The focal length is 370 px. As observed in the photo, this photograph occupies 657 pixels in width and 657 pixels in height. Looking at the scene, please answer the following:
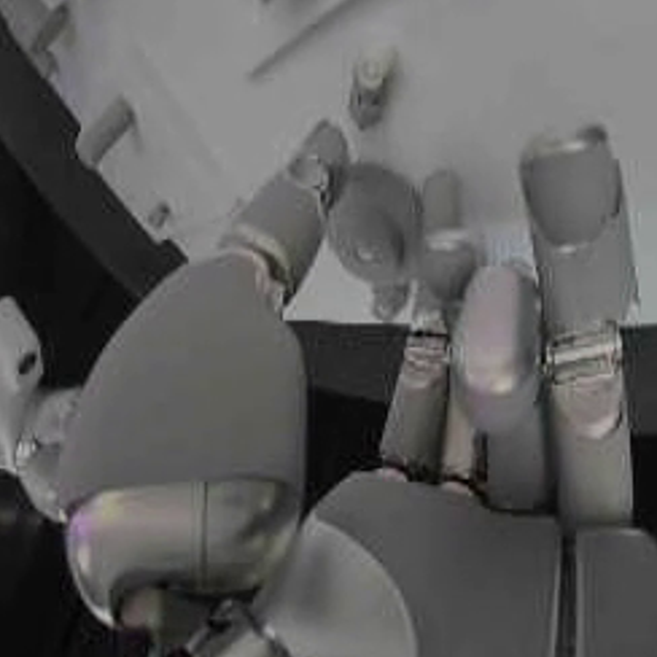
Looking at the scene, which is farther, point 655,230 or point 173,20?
point 173,20

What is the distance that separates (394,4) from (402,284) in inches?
4.01

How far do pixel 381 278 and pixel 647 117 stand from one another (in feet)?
0.413

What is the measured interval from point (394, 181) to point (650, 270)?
119mm

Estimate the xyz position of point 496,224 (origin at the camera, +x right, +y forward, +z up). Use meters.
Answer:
(0.072, 0.143, 0.035)

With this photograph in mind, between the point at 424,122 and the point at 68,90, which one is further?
the point at 68,90

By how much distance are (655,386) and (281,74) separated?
0.248 m

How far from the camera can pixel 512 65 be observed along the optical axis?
0.096 m

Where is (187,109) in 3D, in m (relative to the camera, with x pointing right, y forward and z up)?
(-0.079, 0.178, 0.093)

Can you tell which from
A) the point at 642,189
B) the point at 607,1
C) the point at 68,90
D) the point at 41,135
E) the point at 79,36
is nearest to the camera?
the point at 607,1

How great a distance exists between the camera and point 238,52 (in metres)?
0.135

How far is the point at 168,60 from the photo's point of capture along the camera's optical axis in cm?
15.8

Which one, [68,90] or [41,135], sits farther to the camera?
[41,135]

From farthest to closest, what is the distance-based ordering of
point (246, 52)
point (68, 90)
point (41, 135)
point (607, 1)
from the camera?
point (41, 135) → point (68, 90) → point (246, 52) → point (607, 1)

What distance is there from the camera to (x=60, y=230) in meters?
0.520

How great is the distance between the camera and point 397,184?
149mm

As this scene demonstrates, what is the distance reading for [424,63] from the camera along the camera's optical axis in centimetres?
11.0

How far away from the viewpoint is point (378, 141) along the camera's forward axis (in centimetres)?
14.3

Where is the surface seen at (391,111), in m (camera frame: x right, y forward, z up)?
(0.024, 0.129, 0.067)

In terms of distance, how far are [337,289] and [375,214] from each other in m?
0.089

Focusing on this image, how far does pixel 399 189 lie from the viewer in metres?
0.149

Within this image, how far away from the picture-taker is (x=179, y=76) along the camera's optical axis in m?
0.163

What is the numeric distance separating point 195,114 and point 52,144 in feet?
0.969
